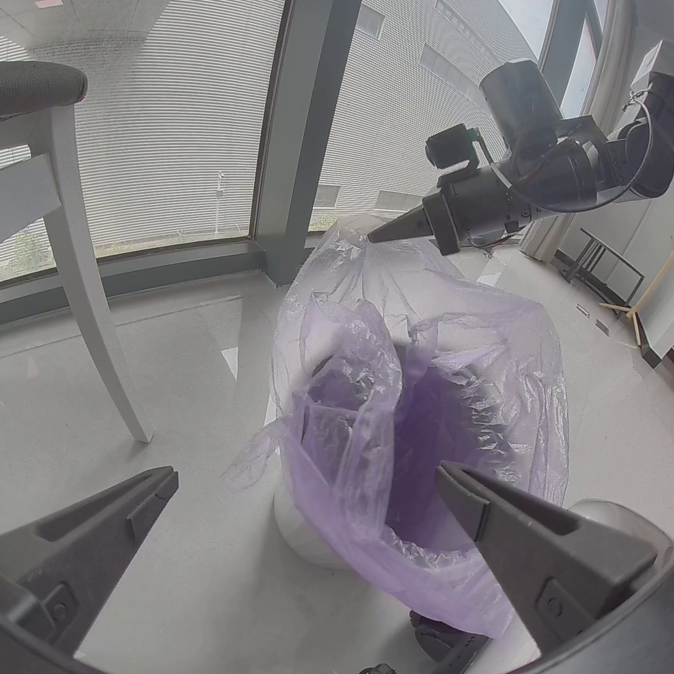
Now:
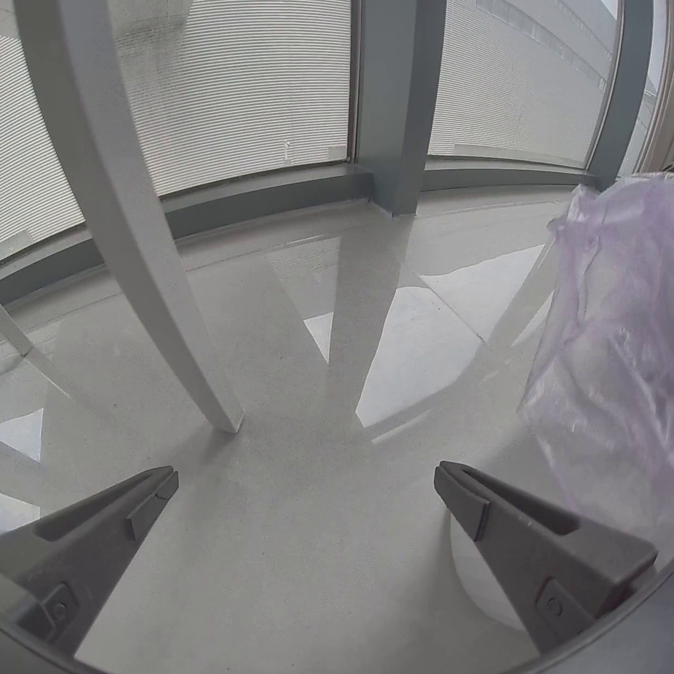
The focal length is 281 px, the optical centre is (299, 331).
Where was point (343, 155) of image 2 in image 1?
[246, 229]
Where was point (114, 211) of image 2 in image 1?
[97, 339]
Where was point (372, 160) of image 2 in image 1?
[266, 237]
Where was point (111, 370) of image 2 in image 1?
[62, 400]
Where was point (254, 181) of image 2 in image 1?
[171, 253]
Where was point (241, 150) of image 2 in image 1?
[163, 226]
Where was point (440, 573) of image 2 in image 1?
[272, 530]
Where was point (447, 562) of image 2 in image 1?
[277, 523]
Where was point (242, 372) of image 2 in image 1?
[153, 404]
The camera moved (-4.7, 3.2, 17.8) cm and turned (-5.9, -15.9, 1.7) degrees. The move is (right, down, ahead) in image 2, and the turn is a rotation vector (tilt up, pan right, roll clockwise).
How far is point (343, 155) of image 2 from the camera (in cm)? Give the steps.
Same point in image 1: (246, 229)
Lens distortion: too large to triangulate
Estimated depth ~ 54.1 cm
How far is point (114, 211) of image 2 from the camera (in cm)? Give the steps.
Same point in image 1: (97, 339)
Lens distortion: too large to triangulate
Estimated depth ~ 9.1 cm
